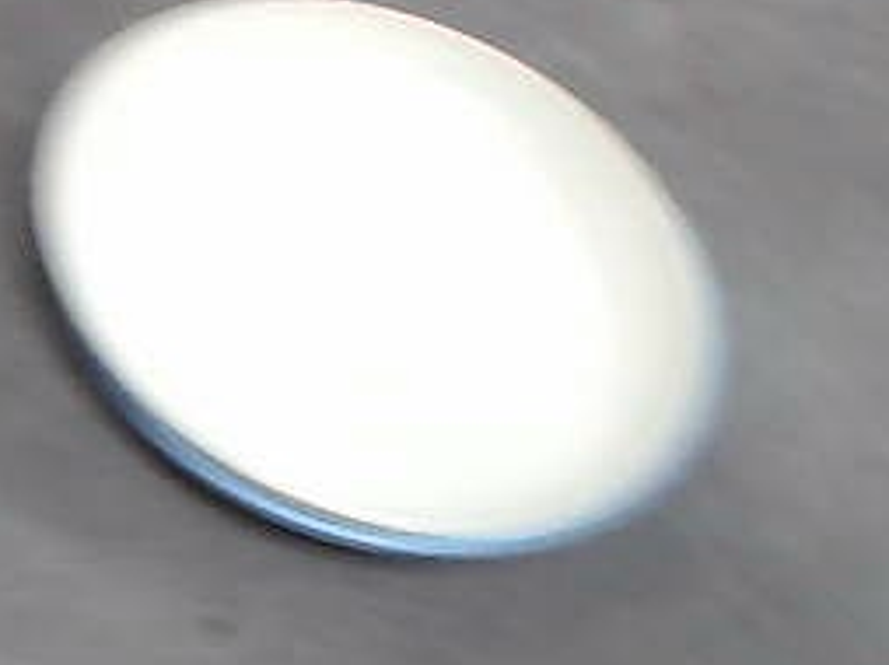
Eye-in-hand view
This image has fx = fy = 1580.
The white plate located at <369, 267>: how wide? 0.214 m
